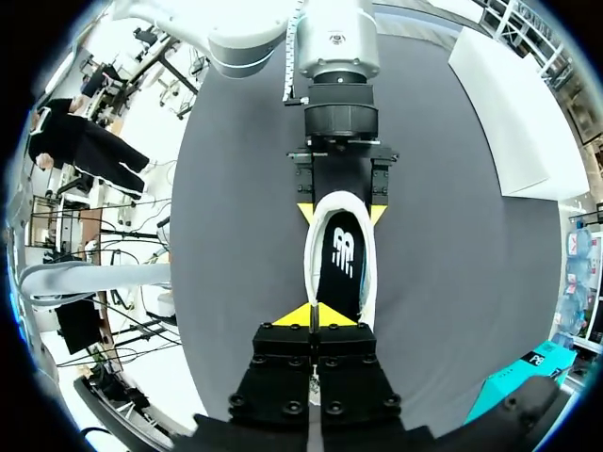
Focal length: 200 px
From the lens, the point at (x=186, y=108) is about 1289 millimetres away.
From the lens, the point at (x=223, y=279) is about 310 millimetres away.
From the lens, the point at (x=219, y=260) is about 313 millimetres away.
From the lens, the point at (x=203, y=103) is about 362 millimetres away.
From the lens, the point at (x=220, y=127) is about 340 millimetres away.
